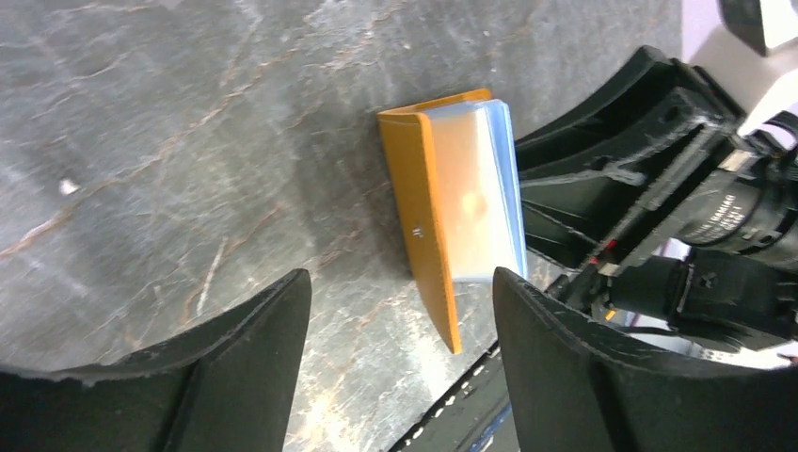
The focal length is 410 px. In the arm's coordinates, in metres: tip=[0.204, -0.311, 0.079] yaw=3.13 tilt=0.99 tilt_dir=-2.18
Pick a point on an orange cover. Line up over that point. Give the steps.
Orange cover: pixel (406, 126)
Going straight down, the gripper lands at: (309, 252)
Offset right in the image ≈ 0.020 m
Offset up in the image ≈ 0.057 m
Image right, in the arm's axes = (cos(yaw), sin(yaw)) = (cos(3.13), sin(3.13)) = (-1.000, 0.012)
Image up, in the arm's axes = (-sin(yaw), cos(yaw)) = (-0.012, -1.000)
Move = offset right × image right + offset up × image up = 0.020 × (-1.000, 0.012) + 0.057 × (-0.012, -1.000) = (-0.021, -0.057) m
Goal = tip + move = (0.204, -0.311) + (-0.021, -0.057) = (0.183, -0.368) m
Length of the move = √((-0.021)² + (-0.057)²) = 0.061 m
Lined up to begin with (within 0.02 m)? 0.061 ≥ 0.02, so no
